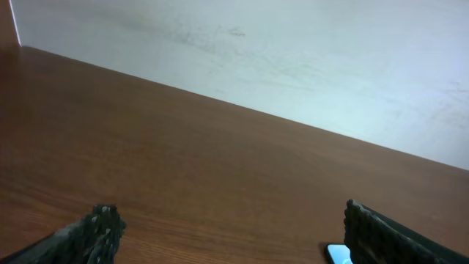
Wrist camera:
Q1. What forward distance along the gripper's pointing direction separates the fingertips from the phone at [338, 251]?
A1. 13.3 centimetres or so.

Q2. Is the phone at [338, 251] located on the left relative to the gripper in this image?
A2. no

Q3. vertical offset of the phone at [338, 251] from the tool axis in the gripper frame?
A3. Shift 19.7 centimetres down.

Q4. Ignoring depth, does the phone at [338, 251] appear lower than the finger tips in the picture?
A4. Yes.

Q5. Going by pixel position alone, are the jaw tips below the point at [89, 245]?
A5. No.

